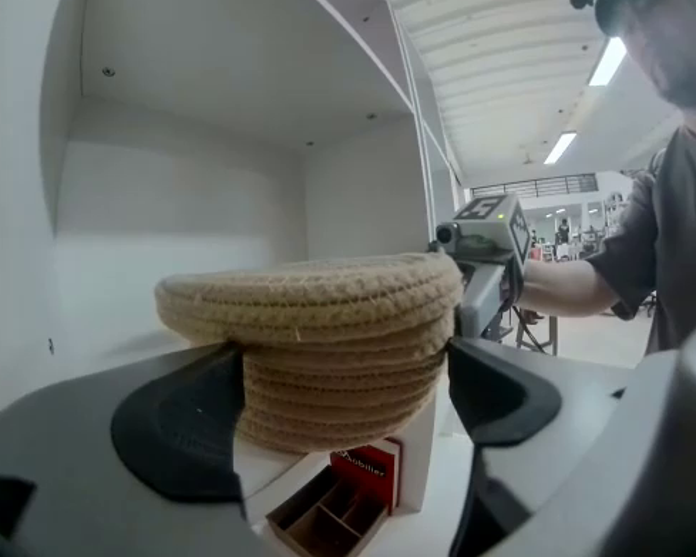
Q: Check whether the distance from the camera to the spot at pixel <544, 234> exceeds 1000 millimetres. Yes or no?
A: yes
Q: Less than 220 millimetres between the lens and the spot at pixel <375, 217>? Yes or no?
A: no
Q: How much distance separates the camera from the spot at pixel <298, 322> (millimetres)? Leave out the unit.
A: 67
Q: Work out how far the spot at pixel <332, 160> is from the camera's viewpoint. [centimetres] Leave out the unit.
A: 34.4
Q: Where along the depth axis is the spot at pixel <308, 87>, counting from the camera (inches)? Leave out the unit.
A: 7.6
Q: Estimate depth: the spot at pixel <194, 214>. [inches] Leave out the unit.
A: 9.8
